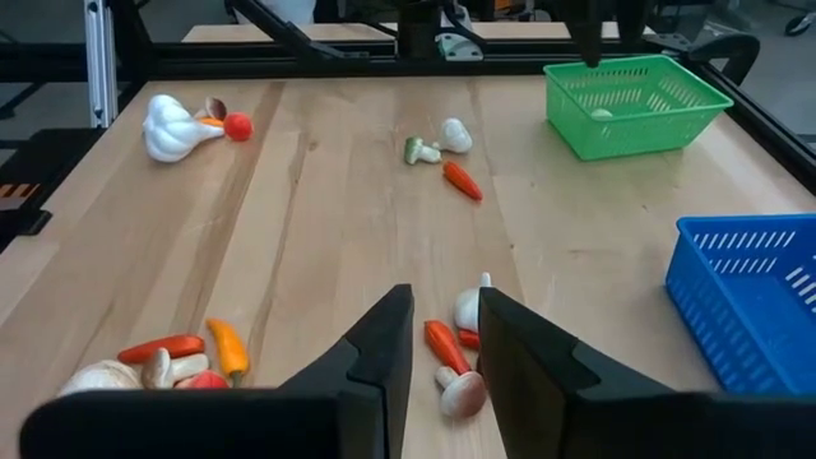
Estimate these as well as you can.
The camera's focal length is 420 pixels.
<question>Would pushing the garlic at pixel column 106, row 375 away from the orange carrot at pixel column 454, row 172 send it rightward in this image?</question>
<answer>No</answer>
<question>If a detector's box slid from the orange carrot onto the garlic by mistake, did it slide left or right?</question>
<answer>Left</answer>
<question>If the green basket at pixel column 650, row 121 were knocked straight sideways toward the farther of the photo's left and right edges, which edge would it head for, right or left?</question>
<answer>Left</answer>
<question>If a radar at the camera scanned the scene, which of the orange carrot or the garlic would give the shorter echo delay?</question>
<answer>The garlic</answer>
